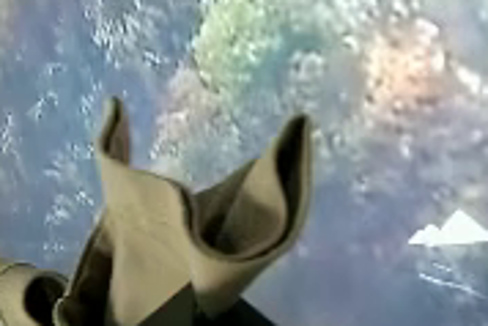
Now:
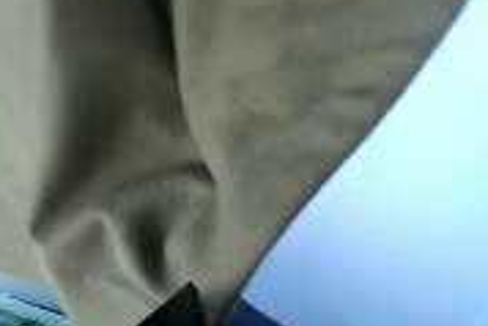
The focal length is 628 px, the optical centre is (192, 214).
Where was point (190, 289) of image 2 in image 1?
on the gripper
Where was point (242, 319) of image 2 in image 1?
on the gripper
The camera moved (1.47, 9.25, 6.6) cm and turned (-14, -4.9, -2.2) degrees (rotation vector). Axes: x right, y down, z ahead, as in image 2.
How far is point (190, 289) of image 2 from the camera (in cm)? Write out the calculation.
In image 1: it moves with the camera, so can't triangulate
Depth ≈ 15.6 cm
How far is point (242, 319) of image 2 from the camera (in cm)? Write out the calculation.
In image 1: it moves with the camera, so can't triangulate
Depth ≈ 13.8 cm
